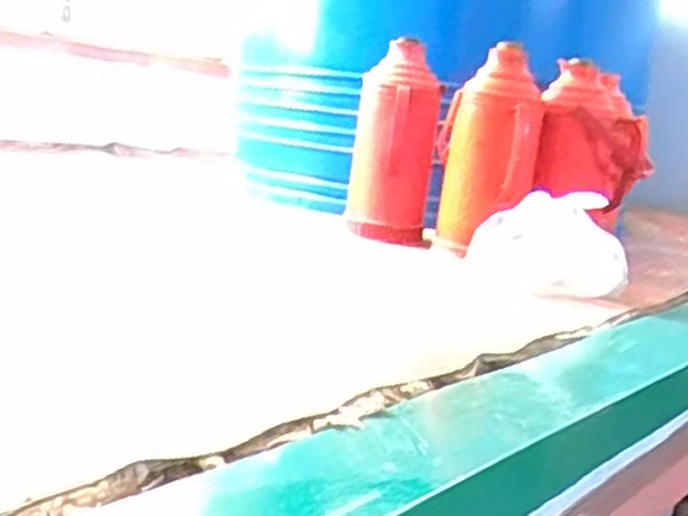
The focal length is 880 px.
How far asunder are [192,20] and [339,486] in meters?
2.167

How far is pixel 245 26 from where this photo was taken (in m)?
2.485

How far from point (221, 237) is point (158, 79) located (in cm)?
112.4

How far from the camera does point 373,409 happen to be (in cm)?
72.9

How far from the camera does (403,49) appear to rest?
67.13 inches

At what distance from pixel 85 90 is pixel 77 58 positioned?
10.1 centimetres

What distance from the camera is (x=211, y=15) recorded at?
8.223 ft

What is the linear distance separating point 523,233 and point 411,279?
22.1 cm

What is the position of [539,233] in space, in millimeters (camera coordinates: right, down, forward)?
(300, -37, 1348)

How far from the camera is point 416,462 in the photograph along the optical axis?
62.7 cm

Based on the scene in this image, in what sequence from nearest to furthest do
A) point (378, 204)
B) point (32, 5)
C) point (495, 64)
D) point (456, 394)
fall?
point (456, 394), point (495, 64), point (378, 204), point (32, 5)

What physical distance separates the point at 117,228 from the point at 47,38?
1151 millimetres

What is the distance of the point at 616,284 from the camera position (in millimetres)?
1301

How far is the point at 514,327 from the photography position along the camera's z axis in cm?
136.2

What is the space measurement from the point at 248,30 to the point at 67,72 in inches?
23.61

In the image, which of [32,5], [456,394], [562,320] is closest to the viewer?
[456,394]

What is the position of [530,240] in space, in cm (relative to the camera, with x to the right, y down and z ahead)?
(28.9, -2.8, 136.2)

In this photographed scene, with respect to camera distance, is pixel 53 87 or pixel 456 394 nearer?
pixel 456 394

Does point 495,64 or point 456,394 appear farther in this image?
point 495,64

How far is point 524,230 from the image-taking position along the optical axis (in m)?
1.380

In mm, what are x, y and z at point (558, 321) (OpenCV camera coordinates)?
(319, 95, 1305)

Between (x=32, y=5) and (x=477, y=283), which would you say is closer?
(x=477, y=283)

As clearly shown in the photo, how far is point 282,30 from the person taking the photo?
2462mm
